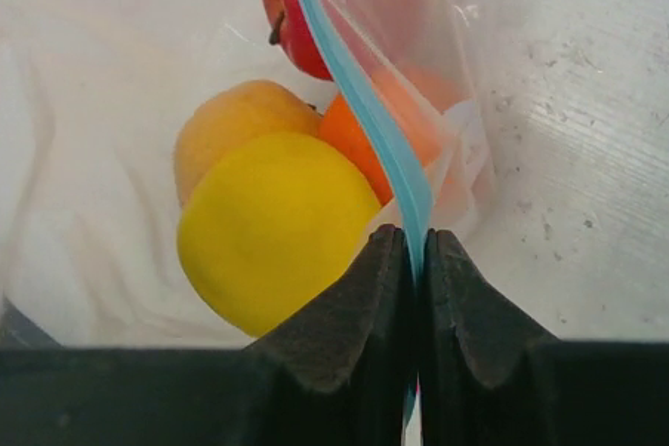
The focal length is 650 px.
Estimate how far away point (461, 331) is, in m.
0.083
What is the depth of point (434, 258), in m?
0.116
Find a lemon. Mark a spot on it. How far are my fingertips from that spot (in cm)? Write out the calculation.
Where the fingertips would meet: at (412, 238), depth ≈ 14.9 cm
Lemon: at (280, 211), depth ≈ 22.0 cm
Forward = object depth - fingertip depth = 22.0 - 14.9 = 7.1 cm
Right of the fingertips ≈ -4.7 cm
Down from the fingertips ≈ 0.0 cm
Straight-line distance = sqrt(forward^2 + right^2 + down^2) = sqrt(7.1^2 + (-4.7)^2 + 0.0^2) = 8.5 cm
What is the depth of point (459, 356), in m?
0.074
